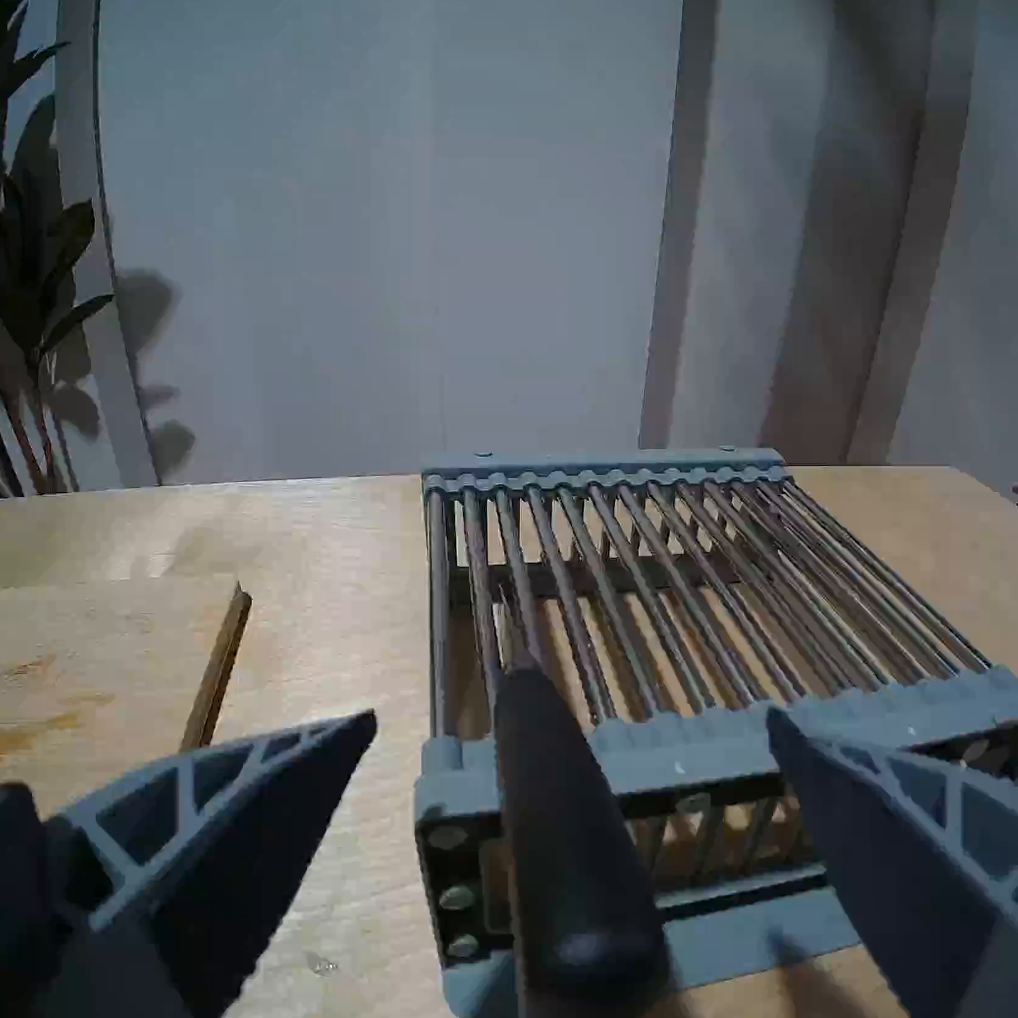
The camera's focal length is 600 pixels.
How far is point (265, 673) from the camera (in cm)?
30.3
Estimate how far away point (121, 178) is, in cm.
115.3
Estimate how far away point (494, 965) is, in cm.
18.9
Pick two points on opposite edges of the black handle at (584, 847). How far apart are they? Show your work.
Real size ≈ 1.9 cm
Opposite edges: (511, 855), (632, 843)
Apparent size = sqrt((632 - 511)^2 + (855 - 843)^2) = 122 px
